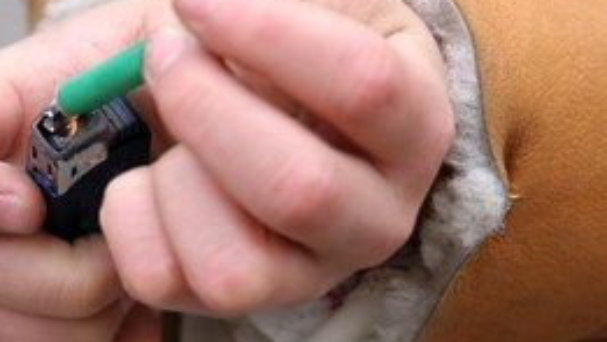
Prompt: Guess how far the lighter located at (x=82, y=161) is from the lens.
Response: 54.8 centimetres

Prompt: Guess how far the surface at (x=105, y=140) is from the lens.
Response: 55.2 centimetres

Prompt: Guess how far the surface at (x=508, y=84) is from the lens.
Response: 55.0 centimetres

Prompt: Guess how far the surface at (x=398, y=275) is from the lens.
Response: 56.1 centimetres

